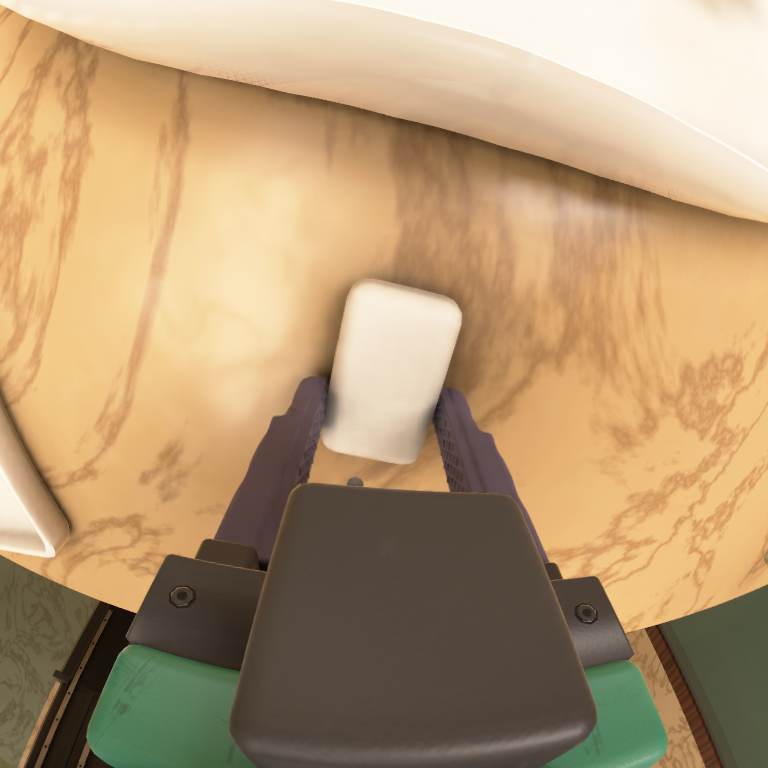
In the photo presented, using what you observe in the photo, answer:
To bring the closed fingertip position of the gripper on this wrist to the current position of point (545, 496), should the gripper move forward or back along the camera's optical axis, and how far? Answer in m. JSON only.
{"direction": "forward", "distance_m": 0.032}

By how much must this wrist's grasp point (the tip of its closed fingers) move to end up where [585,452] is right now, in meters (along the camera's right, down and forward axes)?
(0.110, 0.030, 0.021)

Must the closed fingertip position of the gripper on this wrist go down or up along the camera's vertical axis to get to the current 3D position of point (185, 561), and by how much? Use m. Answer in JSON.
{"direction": "down", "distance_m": 0.024}

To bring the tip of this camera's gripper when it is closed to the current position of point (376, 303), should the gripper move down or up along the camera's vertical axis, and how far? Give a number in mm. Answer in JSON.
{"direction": "up", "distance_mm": 36}

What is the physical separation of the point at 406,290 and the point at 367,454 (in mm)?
70

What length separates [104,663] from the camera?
437 millimetres

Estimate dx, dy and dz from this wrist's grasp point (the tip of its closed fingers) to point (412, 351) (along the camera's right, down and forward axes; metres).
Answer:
(0.012, -0.019, -0.025)

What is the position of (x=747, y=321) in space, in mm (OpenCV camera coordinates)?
(216, -37, 157)

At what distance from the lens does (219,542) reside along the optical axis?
0.07 meters

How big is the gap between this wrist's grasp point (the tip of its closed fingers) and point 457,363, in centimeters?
3.7

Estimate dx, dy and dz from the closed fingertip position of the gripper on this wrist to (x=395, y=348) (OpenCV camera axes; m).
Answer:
(0.005, -0.020, -0.025)

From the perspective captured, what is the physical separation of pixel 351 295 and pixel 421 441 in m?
0.07

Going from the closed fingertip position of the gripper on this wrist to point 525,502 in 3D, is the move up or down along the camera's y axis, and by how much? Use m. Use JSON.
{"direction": "down", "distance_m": 0.060}

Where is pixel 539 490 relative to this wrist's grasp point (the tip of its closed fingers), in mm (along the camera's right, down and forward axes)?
(87, 52, 30)

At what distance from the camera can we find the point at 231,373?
17.1 cm

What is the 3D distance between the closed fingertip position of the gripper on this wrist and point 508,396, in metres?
0.06

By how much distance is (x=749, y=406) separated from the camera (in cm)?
18.0

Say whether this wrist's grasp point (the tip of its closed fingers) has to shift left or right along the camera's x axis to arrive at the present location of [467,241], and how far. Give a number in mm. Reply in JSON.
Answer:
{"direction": "right", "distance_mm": 35}

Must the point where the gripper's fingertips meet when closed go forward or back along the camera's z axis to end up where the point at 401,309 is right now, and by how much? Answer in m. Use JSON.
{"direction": "back", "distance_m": 0.031}

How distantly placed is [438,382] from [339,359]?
0.04 m
